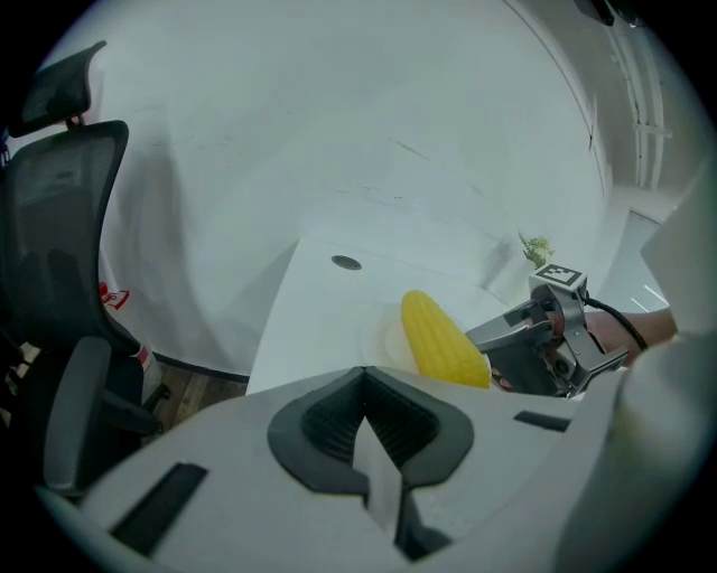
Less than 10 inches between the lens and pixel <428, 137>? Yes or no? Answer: no
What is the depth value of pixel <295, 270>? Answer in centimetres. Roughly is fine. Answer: 27 centimetres
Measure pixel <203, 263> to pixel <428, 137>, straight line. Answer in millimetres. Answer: 744 millimetres
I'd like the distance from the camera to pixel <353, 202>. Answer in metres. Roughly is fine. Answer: 0.42 metres
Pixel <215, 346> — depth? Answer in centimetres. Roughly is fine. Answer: 57 centimetres
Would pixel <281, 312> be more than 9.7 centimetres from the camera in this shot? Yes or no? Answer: yes
